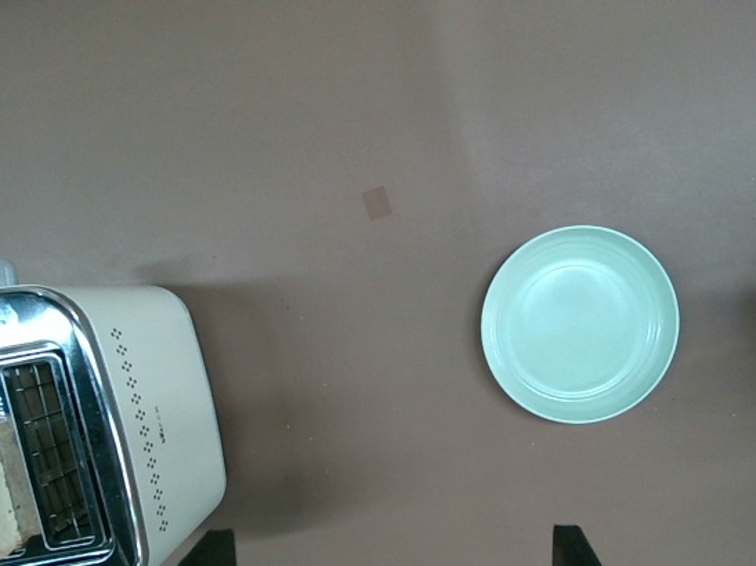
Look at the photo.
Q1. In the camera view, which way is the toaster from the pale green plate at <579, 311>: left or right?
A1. left

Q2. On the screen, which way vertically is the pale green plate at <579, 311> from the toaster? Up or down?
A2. up

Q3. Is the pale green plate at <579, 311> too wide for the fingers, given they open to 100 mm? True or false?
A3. true

